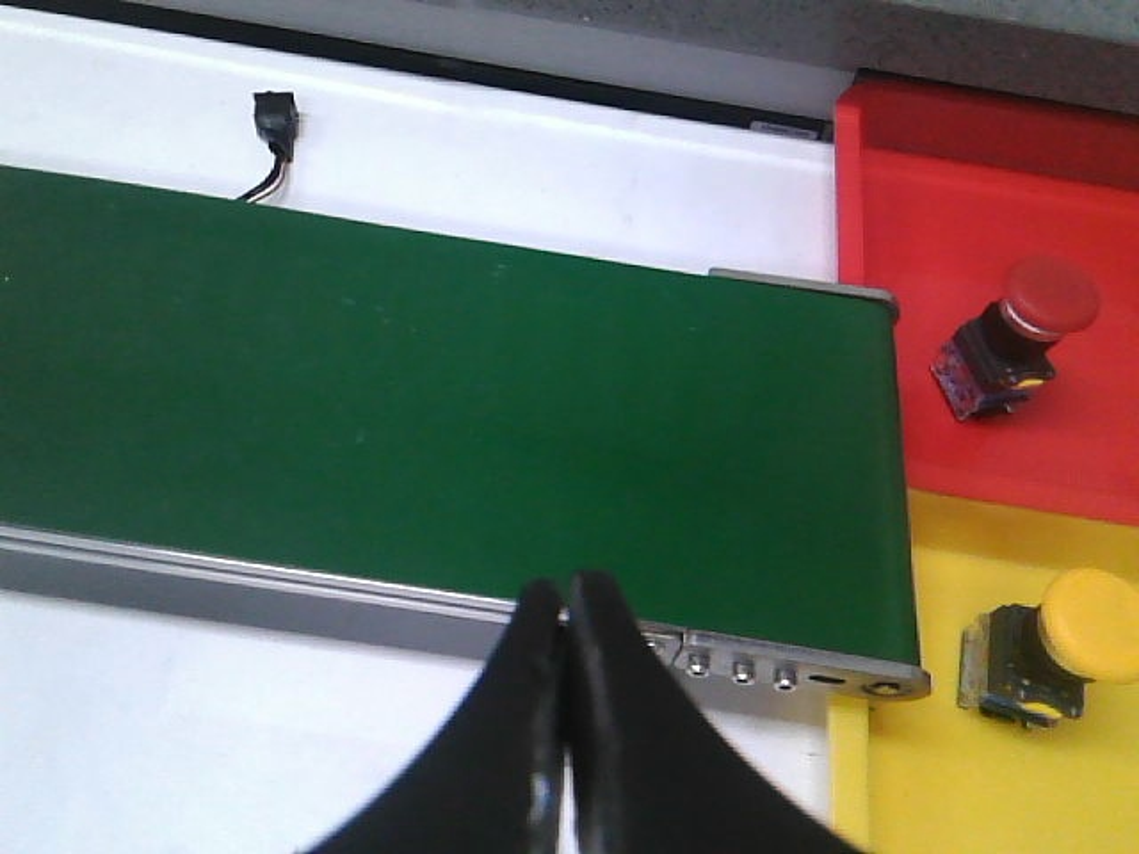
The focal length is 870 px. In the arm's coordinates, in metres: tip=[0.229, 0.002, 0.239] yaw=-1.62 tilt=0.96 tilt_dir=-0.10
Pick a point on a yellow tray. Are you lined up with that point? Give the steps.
Yellow tray: pixel (890, 783)
Going straight down, the gripper lands at: (554, 841)
Gap right in the image ≈ 0.127 m
Gap up in the image ≈ 0.028 m
Image right, in the arm's axes = (cos(yaw), sin(yaw)) = (cos(-1.62), sin(-1.62)) = (-0.049, -0.999)
Image up, in the arm's axes = (-sin(yaw), cos(yaw)) = (0.999, -0.049)
Move = gap right * image right + gap up * image up = 0.127 * (-0.049, -0.999) + 0.028 * (0.999, -0.049) = (0.022, -0.128) m
Target = tip + move = (0.229, 0.002) + (0.022, -0.128) = (0.251, -0.126) m
Distance to move = sqrt(0.022^2 + (-0.128)^2) = 0.130 m
Lined up (within 0.02 m)? 0.130 >= 0.02, so no
